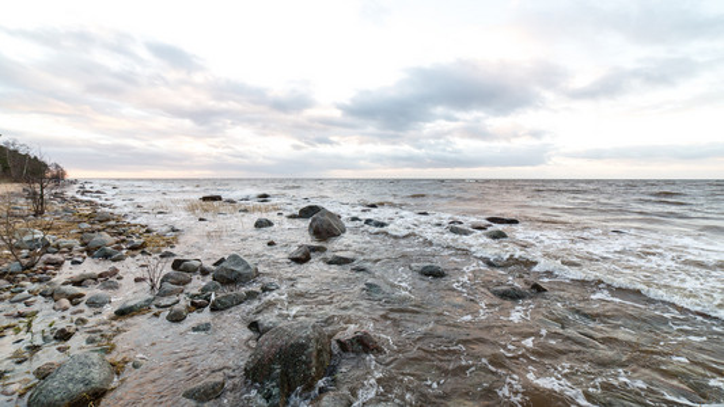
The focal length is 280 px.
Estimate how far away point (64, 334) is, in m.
4.477
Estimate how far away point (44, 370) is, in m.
3.682
